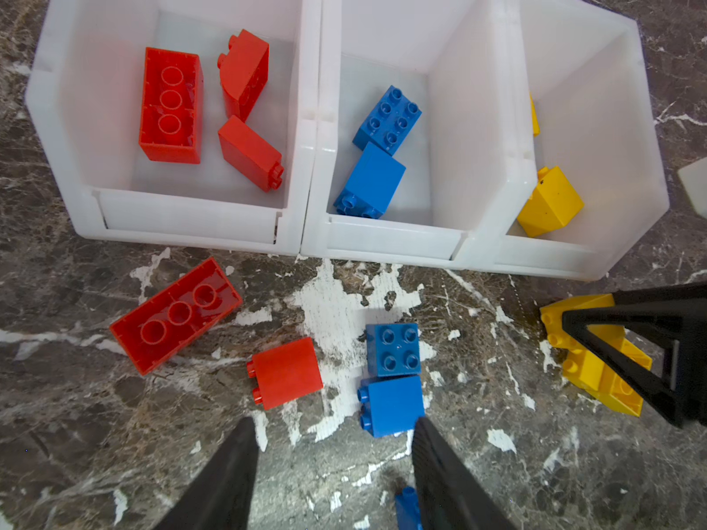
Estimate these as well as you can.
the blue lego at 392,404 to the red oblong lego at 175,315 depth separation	0.033 meters.
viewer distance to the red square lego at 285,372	0.184 meters.
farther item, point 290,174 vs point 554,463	Point 554,463.
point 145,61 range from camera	0.179 meters.
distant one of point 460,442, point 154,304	Point 460,442.
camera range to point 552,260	0.231 meters.
